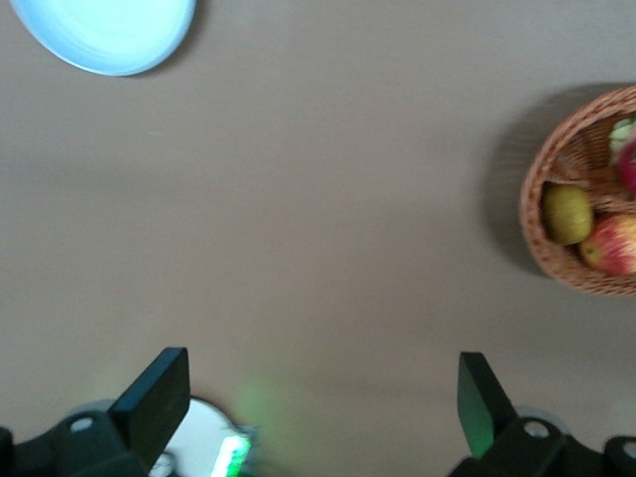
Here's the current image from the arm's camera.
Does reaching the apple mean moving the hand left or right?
right
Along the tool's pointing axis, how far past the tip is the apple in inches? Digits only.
13.0
